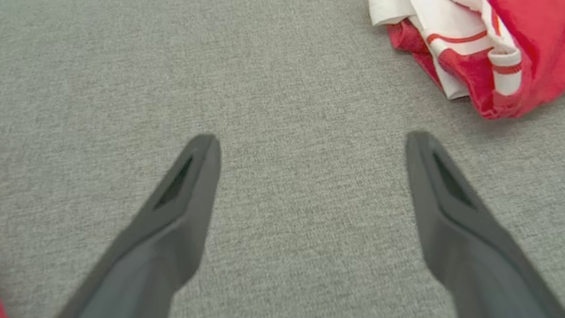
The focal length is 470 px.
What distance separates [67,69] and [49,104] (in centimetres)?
3.1

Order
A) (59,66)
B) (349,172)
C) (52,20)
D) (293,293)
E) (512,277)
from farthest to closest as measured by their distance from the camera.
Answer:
(52,20) > (59,66) > (349,172) > (293,293) > (512,277)

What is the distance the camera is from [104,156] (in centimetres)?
21.2

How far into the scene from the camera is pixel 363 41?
0.848 ft

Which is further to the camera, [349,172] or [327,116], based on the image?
[327,116]

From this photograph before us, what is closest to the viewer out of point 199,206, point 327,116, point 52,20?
point 199,206

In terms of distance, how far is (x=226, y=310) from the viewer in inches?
6.52

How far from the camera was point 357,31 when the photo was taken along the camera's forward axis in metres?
0.267

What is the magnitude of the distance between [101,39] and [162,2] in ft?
0.178

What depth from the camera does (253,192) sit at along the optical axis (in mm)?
195

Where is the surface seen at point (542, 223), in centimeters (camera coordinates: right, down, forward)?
(10.0, 2.5, 17.9)

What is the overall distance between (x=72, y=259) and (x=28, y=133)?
0.261ft

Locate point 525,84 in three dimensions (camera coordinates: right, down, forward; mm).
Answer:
(99, -30, 183)

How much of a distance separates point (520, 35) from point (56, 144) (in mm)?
220

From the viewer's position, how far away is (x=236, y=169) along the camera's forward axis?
0.665 ft

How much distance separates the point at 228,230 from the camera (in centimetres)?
18.4

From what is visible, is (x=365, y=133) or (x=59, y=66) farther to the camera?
(x=59, y=66)

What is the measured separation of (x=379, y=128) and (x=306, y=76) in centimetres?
5.1

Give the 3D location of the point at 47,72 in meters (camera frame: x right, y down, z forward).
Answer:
(-0.132, -0.048, 0.257)

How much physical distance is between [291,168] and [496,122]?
0.098 m

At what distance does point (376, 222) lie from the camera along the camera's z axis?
0.183 meters

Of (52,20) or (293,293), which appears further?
(52,20)

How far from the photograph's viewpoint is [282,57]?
0.253 m
